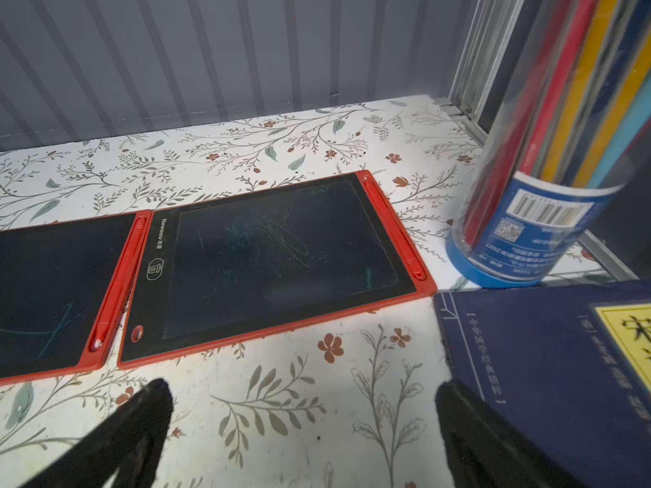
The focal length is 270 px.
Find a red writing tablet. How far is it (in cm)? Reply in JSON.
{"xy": [261, 263], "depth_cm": 21.3}
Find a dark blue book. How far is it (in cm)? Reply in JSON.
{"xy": [584, 363], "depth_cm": 14.7}
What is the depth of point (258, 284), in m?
0.20
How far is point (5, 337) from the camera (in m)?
0.18
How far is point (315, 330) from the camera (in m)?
0.18
